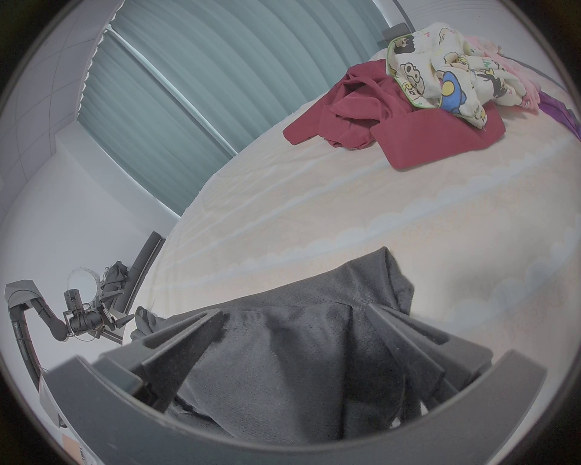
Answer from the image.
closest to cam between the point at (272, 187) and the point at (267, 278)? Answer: point at (267, 278)
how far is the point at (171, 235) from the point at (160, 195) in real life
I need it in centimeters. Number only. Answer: 169.0
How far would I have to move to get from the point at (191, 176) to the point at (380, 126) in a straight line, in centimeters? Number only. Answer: 214.3
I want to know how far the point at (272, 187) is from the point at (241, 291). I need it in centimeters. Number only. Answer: 17.9
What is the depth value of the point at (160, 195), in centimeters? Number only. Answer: 188.8
